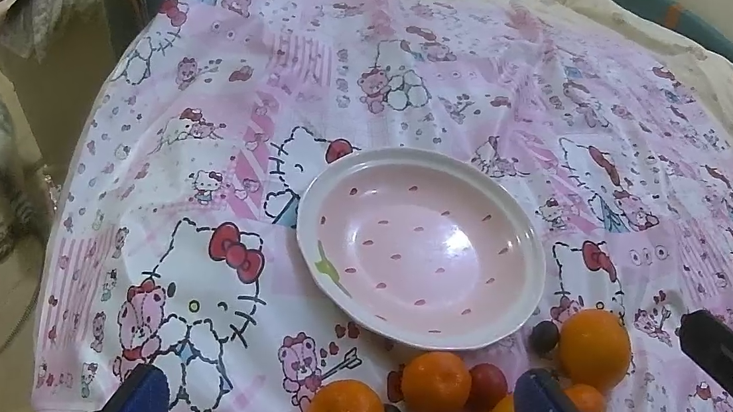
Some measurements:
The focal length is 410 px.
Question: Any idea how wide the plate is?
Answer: 0.199 meters

